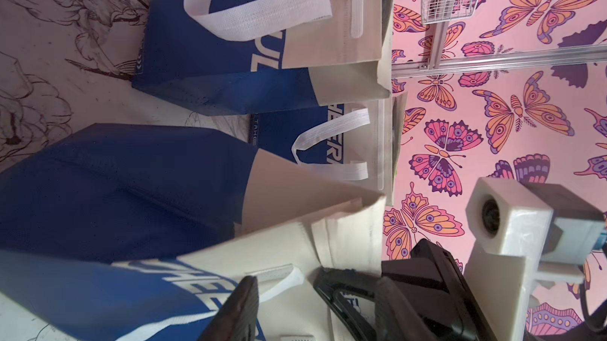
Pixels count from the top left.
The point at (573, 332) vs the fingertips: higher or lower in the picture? Lower.
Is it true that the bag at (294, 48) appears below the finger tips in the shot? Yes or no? No.
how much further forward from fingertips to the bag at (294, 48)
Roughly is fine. 17 cm.
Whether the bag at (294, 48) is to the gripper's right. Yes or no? No.
